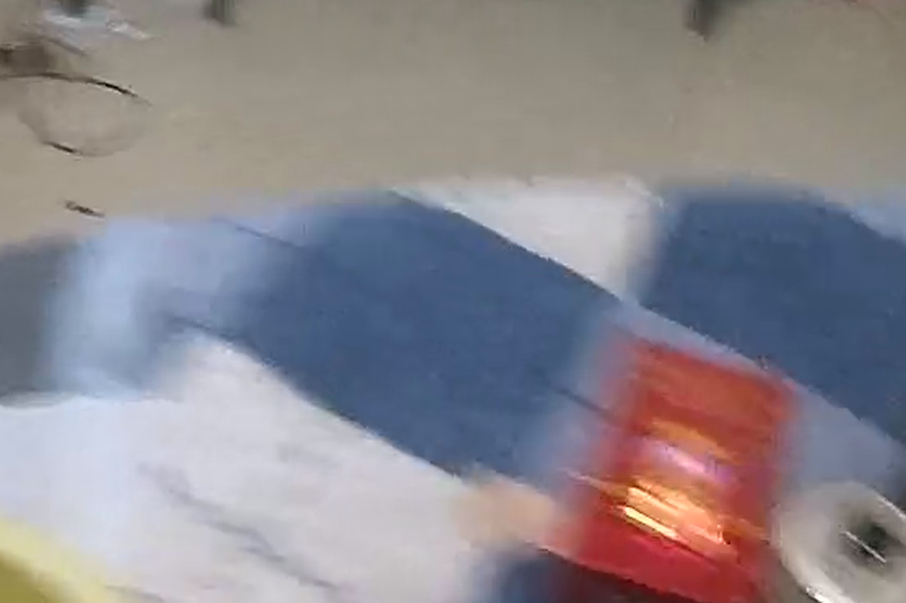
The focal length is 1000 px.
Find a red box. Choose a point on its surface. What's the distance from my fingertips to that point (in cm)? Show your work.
Where the fingertips would meet: pixel (486, 598), depth ≈ 13.1 cm
Red box: pixel (662, 556), depth ≈ 24.9 cm
Ahead = object depth − fingertip depth = 24.9 − 13.1 = 11.8 cm
Right of the fingertips ≈ 4.5 cm
Down from the fingertips ≈ 2.1 cm
Distance = √(ahead² + right² + down²) = √(11.8² + 4.5² + 2.1²) = 12.8 cm
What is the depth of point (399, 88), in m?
1.433
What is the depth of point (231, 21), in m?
1.561
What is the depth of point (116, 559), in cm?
26.8
